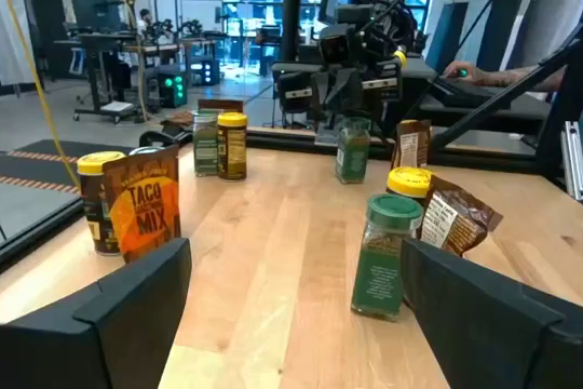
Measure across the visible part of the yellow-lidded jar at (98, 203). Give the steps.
True size ≈ 10.8 cm
Edge pixels: (96, 248), (102, 152)
Size in pixels = √((102 - 96)² + (248 - 152)²) = 96 px
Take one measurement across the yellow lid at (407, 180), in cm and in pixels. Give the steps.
True size ≈ 3.6 cm
Edge pixels: (389, 178), (428, 184)
Size in pixels = √((428 - 389)² + (184 - 178)²) = 39 px
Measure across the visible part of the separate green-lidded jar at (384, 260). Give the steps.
True size ≈ 10.9 cm
Edge pixels: (374, 314), (398, 194)
Size in pixels = √((398 - 374)² + (314 - 194)²) = 122 px
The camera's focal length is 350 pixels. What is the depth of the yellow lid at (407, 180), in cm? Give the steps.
Distance = focal length · true size / size in pixels = 350 · 3.6 / 39 = 32.3 cm
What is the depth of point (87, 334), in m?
0.06
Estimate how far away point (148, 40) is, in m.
4.43
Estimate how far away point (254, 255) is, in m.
0.40
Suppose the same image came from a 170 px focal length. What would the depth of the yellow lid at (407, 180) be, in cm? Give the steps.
Distance = focal length · true size / size in pixels = 170 · 3.6 / 39 = 15.7 cm
